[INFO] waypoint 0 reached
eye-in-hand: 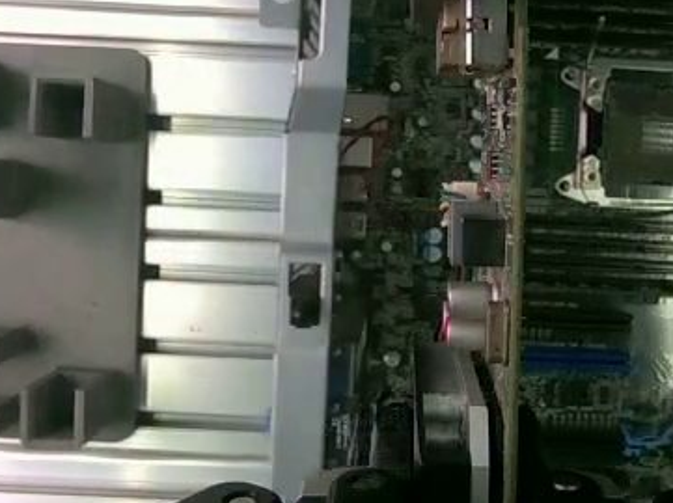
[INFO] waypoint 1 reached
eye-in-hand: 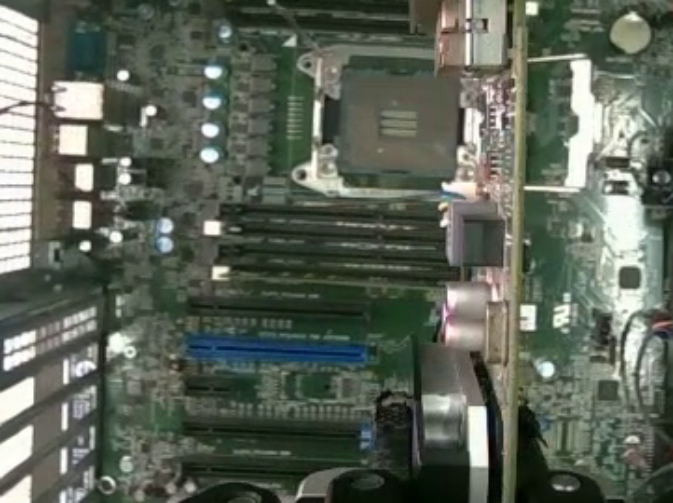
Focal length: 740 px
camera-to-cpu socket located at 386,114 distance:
36 centimetres
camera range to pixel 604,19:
35 centimetres
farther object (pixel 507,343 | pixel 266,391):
Pixel 266,391
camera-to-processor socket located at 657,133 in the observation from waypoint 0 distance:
35 centimetres
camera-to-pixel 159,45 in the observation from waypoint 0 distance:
40 centimetres
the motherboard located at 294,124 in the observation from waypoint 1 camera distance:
37 centimetres
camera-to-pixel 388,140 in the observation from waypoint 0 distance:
37 centimetres
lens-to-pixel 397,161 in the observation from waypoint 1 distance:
36 centimetres
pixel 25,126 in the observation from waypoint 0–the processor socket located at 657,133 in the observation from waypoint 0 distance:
33 centimetres
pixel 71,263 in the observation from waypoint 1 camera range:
37 centimetres
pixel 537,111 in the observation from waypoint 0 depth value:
36 centimetres
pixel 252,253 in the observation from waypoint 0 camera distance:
40 centimetres
